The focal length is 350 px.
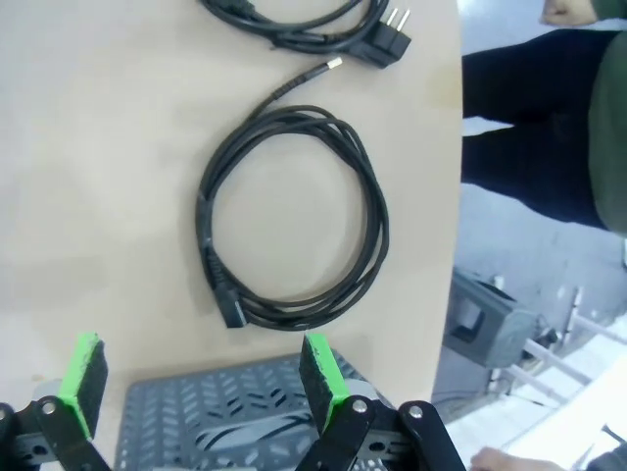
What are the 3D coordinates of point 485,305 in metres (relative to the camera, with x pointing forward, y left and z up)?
(1.241, -0.658, -0.240)

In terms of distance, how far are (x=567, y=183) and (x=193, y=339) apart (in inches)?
22.60

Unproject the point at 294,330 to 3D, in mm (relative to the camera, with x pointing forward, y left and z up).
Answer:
(282, 15, -70)

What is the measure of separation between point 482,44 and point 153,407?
1.603m

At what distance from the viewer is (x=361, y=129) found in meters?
0.271

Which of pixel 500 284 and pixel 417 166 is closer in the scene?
pixel 417 166

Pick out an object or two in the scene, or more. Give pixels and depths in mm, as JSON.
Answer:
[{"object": "grey basket", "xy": [226, 427], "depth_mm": 212}]

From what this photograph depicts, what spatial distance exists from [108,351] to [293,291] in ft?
0.526

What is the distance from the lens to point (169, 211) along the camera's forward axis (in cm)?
23.6

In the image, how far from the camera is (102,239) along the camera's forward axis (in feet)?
0.728

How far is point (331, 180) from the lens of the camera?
273 millimetres

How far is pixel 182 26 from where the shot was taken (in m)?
0.203

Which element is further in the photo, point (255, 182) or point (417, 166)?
point (417, 166)

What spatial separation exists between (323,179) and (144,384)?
0.726ft

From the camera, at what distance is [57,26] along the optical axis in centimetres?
16.8

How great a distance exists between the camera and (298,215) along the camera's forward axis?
0.889 feet

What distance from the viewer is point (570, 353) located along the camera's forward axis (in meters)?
2.302

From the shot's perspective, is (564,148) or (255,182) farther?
(564,148)
